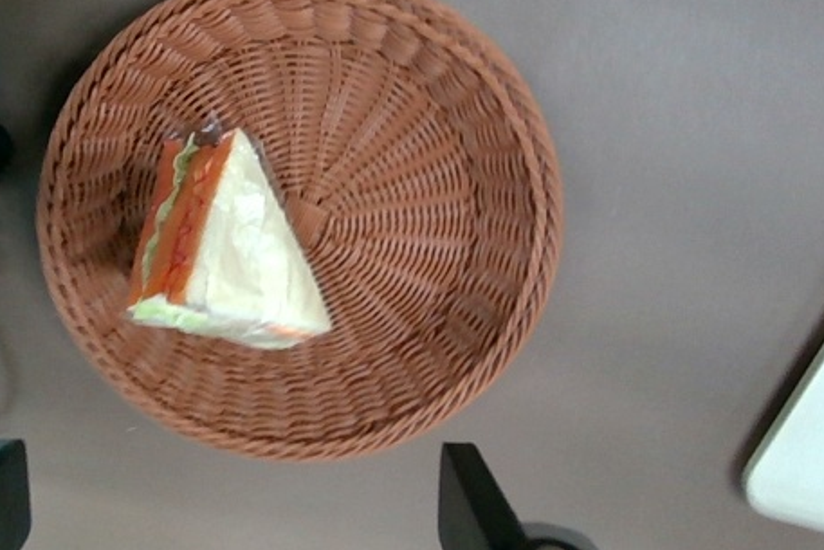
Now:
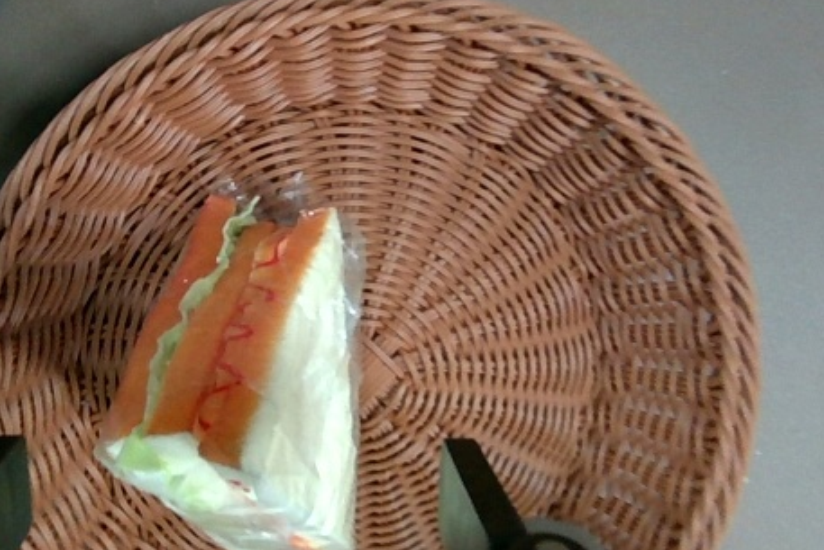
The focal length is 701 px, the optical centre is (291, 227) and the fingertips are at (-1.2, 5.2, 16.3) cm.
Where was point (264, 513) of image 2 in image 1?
[231, 322]
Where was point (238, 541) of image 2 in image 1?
[245, 339]
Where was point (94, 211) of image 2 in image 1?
[101, 172]
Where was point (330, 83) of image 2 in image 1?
[216, 42]
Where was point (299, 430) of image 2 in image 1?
[240, 272]
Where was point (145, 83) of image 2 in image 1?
[93, 94]
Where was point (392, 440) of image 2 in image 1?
[337, 254]
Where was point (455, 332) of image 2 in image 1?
[353, 177]
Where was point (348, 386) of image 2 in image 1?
[276, 236]
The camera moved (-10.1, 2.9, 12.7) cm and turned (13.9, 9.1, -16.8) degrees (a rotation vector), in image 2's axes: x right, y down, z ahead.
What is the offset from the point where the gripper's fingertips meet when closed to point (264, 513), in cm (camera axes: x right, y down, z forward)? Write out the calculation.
In image 1: (231, 322)
Lens distortion: small
Corrected for the turn = (231, 322) rotated by (-13.9, -9.1, 16.8) degrees = (56, 467)
Parallax in x = 56 − 264 = -208 px
Pixels from centre = 56 − 291 = -235 px
Depth = (focal length × move right − pixels from centre × move ahead) ÷ parallax = (701 × (-10.1) − (-235) × 12.7) ÷ (-208) = (-7080.1 − (-2984.5)) ÷ (-208) = -4095.6 ÷ (-208) = 19.7 cm
Right of the camera = (x − centre x) × depth ÷ focal length = (264 − 291) × 19.7 ÷ 701 = -0.8 cm
Down from the camera = (y − centre y) × depth ÷ focal length = (513 − 227) × 19.7 ÷ 701 = 8.0 cm
Offset = (right, down, depth) − fingertips = (-0.8, 8.0, 19.7) − (-1.2, 5.2, 16.3) = (0.4, 2.8, 3.4) cm
Between the fingers? no
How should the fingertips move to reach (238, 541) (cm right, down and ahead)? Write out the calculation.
In image 1: (245, 339)
Lens distortion: small
Corrected for the turn = (245, 339) rotated by (-13.9, -9.1, 16.8) degrees = (64, 490)
Parallax in x = 64 − 238 = -174 px
Pixels from centre = 64 − 291 = -227 px
Depth = (focal length × move right − pixels from centre × move ahead) ÷ parallax = (701 × (-10.1) − (-227) × 12.7) ÷ (-174) = (-7080.1 − (-2882.9)) ÷ (-174) = -4197.2 ÷ (-174) = 24.1 cm
Right of the camera = (x − centre x) × depth ÷ focal length = (238 − 291) × 24.1 ÷ 701 = -1.8 cm
Down from the camera = (y − centre y) × depth ÷ focal length = (541 − 227) × 24.1 ÷ 701 = 10.8 cm
Offset = (right, down, depth) − fingertips = (-1.8, 10.8, 24.1) − (-1.2, 5.2, 16.3) = (-0.6, 5.6, 7.8) cm
Between the fingers? no
